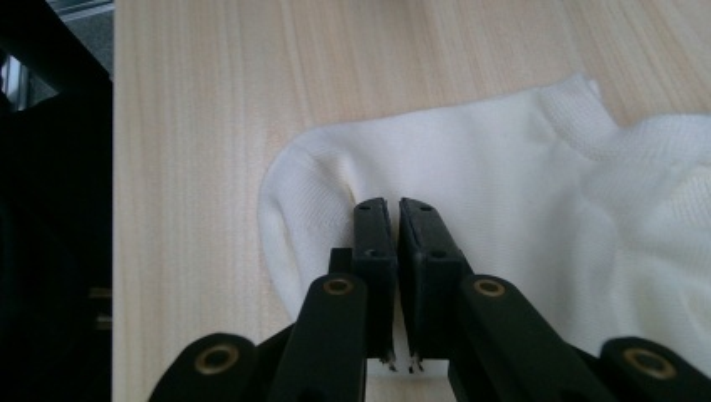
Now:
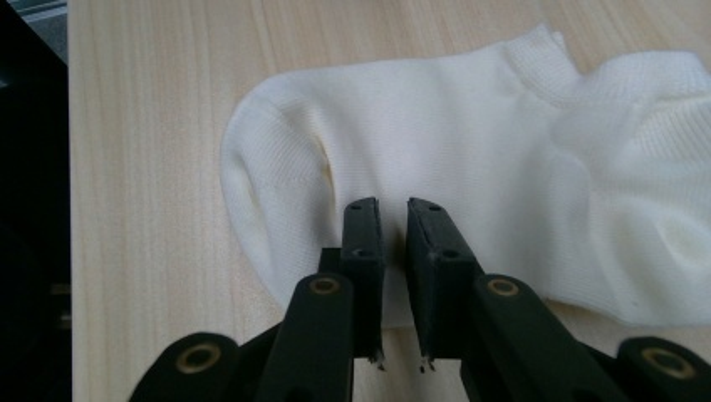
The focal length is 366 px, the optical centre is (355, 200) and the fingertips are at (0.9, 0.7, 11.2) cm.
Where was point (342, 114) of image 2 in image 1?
[373, 164]
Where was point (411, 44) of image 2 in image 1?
[443, 84]
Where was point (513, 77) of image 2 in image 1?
[547, 125]
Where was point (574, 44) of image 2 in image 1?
[611, 92]
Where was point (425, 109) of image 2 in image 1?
[454, 155]
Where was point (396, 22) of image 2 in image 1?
[428, 60]
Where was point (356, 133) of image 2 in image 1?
[385, 177]
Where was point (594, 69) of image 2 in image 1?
[634, 125]
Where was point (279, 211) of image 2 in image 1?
[310, 253]
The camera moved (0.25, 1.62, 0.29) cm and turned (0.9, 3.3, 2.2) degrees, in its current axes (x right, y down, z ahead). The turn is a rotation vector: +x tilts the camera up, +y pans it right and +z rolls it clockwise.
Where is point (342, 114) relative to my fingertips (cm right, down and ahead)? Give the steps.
Match in image 1: (373, 164)
Lens distortion: small
Corrected for the turn = (373, 164) rotated by (-0.9, -3.3, -2.2) degrees = (351, 170)
Parallax in y = 170 − 114 = 56 px
Pixels from centre = 170 − 200 = -30 px
Depth = (focal length × move down − pixels from centre × move ahead) ÷ parallax = (366 × 1.62 − (-30) × 0.29) ÷ 56 = (592.92 − (-8.7)) ÷ 56 = 601.62 ÷ 56 = 10.7 cm
Right of the camera = (x − centre x) × depth ÷ focal length = (342 − 355) × 10.7 ÷ 366 = -0.4 cm
Down from the camera = (y − centre y) × depth ÷ focal length = (114 − 200) × 10.7 ÷ 366 = -2.5 cm
Offset = (right, down, depth) − fingertips = (-0.4, -2.5, 10.7) − (0.9, 0.7, 11.2) = (-1.3, -3.2, -0.5) cm
Would closing now pinch that exact spot? no
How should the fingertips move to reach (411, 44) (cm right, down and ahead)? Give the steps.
Match in image 1: (443, 84)
Lens distortion: small
Corrected for the turn = (443, 84) rotated by (-0.9, -3.3, -2.2) degrees = (416, 89)
Parallax in y = 89 − 44 = 45 px
Pixels from centre = 89 − 200 = -111 px
Depth = (focal length × move down − pixels from centre × move ahead) ÷ parallax = (366 × 1.62 − (-111) × 0.29) ÷ 45 = (592.92 − (-32.19)) ÷ 45 = 625.11 ÷ 45 = 13.9 cm
Right of the camera = (x − centre x) × depth ÷ focal length = (411 − 355) × 13.9 ÷ 366 = 2.1 cm
Down from the camera = (y − centre y) × depth ÷ focal length = (44 − 200) × 13.9 ÷ 366 = -5.9 cm
Offset = (right, down, depth) − fingertips = (2.1, -5.9, 13.9) − (0.9, 0.7, 11.2) = (1.2, -6.6, 2.7) cm
Would closing now pinch that exact spot? no
